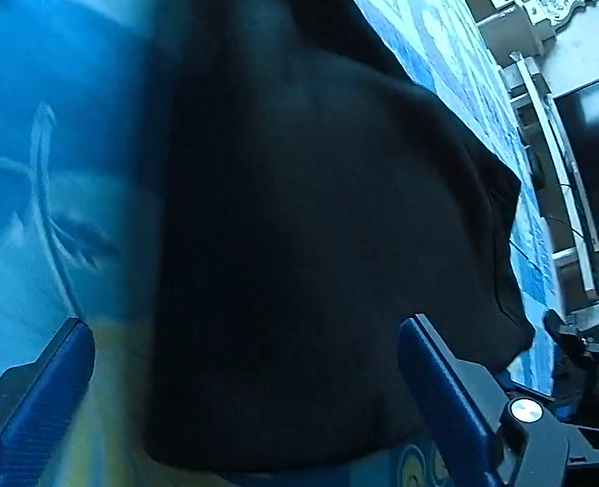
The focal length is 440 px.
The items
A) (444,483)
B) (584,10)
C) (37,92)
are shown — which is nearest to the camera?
(37,92)

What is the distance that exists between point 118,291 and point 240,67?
8.1 centimetres

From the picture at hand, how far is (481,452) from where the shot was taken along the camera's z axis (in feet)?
0.229

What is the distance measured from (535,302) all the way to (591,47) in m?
2.278

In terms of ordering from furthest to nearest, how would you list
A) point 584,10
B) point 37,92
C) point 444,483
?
point 584,10 → point 444,483 → point 37,92

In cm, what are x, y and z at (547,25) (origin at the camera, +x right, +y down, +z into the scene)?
(152.5, -123.5, 210.2)

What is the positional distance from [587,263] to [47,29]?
191.2 centimetres

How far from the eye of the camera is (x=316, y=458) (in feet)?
0.442

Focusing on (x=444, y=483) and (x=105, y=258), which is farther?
(x=444, y=483)

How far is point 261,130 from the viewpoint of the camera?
135mm

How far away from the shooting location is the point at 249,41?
0.464ft

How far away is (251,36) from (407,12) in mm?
462

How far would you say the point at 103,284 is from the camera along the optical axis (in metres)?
0.118

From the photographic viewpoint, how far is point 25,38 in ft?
0.365

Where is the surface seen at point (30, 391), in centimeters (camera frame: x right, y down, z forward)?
(-5.2, 3.1, 7.2)

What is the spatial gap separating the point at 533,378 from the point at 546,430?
1.806 ft

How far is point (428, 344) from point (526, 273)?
60.3cm

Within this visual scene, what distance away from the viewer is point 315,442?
0.443ft

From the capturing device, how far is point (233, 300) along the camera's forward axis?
0.126 metres

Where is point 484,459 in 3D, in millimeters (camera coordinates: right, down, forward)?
(34, 39, 69)

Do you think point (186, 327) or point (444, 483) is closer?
point (186, 327)

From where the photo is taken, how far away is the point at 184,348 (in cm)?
11.8

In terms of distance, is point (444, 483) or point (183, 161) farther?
point (444, 483)
